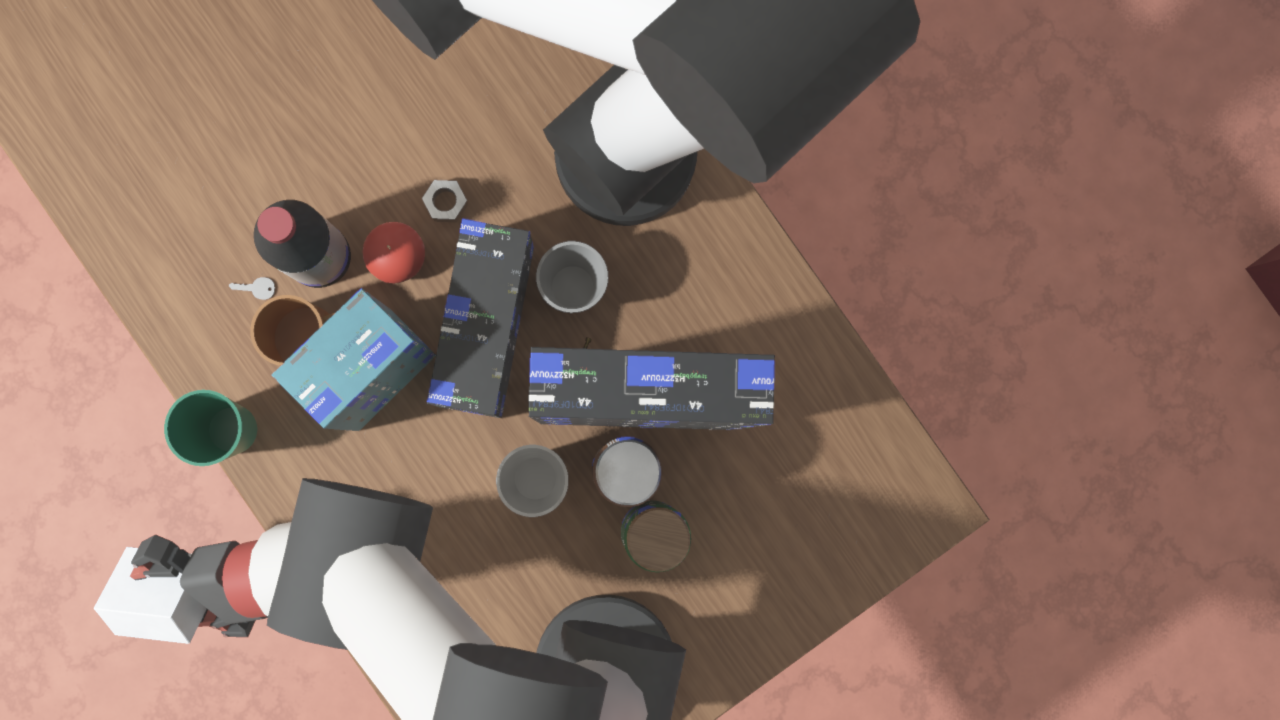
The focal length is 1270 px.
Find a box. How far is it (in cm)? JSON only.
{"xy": [651, 388], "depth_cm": 99.3}
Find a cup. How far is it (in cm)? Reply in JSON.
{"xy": [532, 480], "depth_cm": 126.9}
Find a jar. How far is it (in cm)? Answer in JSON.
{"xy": [627, 471], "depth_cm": 113.0}
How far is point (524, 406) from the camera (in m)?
1.28
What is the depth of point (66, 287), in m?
2.05
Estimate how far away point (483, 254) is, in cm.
118.5
